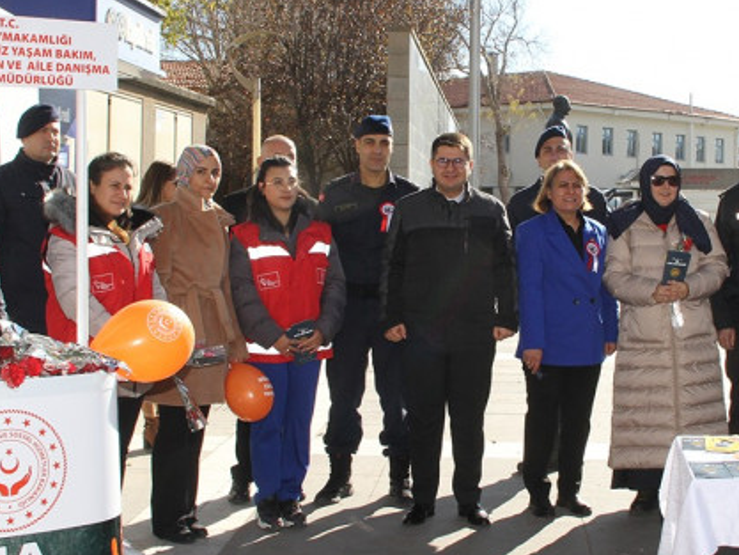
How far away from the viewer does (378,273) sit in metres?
6.59

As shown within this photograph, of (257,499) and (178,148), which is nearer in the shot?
(257,499)

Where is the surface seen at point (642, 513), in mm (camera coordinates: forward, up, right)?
(6094, -1276, 1474)

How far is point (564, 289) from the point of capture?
6041 millimetres

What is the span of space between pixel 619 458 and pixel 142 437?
374 cm

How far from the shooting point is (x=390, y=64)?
41.9 ft

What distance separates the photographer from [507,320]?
6.04m

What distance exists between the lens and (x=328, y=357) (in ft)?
20.9

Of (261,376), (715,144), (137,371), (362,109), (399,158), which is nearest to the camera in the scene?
(137,371)

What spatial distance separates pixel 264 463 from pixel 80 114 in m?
2.46

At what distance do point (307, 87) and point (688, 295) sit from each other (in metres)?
28.3

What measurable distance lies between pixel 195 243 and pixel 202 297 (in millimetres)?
269

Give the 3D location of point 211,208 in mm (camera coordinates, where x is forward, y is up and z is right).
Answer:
(5952, 354, -798)

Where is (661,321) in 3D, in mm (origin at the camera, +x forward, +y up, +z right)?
(5979, -237, 1556)

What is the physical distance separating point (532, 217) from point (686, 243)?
89 centimetres

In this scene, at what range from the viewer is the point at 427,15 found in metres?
35.8

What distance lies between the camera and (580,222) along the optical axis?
20.3 feet

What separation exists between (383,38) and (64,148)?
25.1 meters

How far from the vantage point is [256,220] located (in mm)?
5993

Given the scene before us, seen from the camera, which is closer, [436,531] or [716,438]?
[716,438]

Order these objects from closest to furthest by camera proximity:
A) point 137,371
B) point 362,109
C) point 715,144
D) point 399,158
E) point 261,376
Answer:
point 137,371
point 261,376
point 399,158
point 362,109
point 715,144

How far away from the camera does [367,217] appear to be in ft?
21.5
